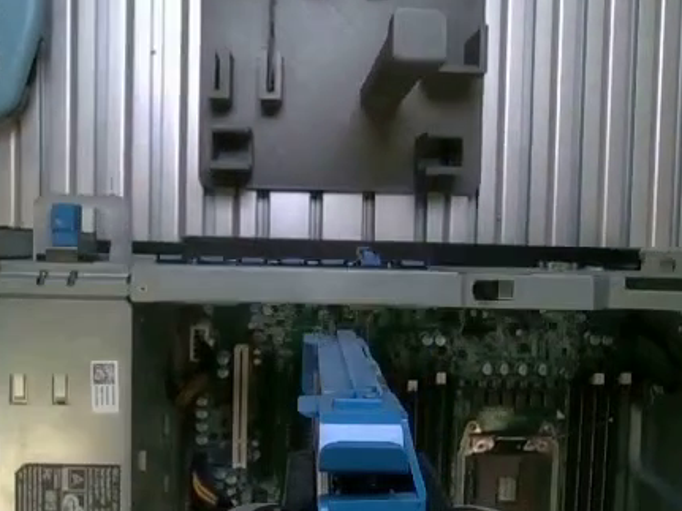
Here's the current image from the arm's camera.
pixel (274, 48) observed depth = 45 centimetres
range pixel (591, 328) to pixel (635, 212) = 10 centimetres
viewer distance to pixel (496, 469) = 46 centimetres
pixel (276, 302) camera depth = 29 centimetres
lens-to-pixel (535, 190) distance = 48 centimetres
